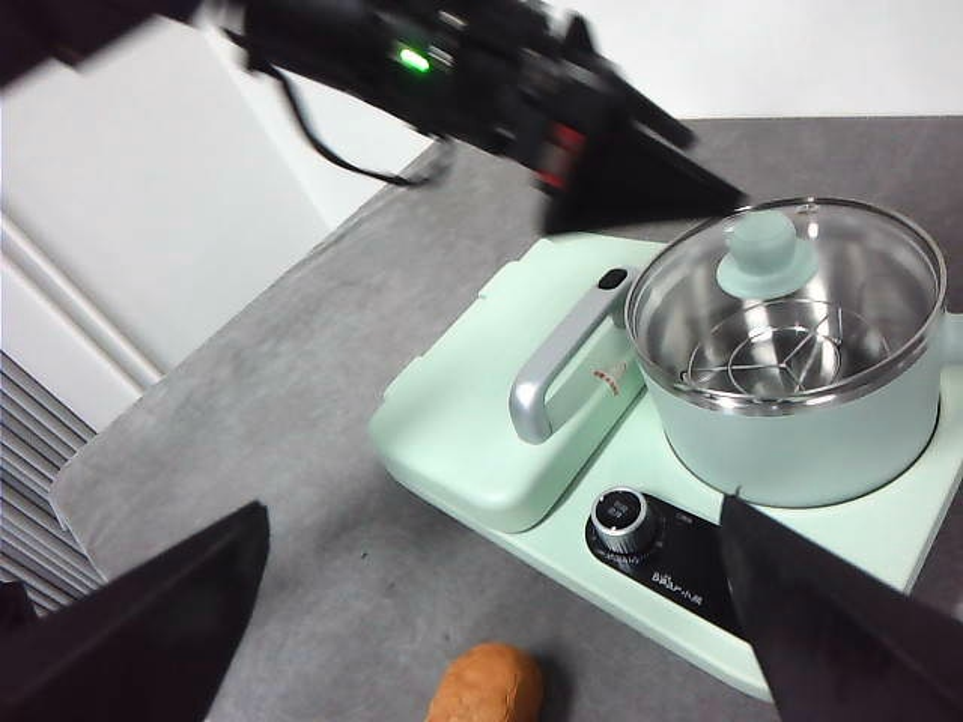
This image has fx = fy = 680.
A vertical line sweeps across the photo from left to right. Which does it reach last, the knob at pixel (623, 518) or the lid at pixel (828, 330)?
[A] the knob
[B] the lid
B
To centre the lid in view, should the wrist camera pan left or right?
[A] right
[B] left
A
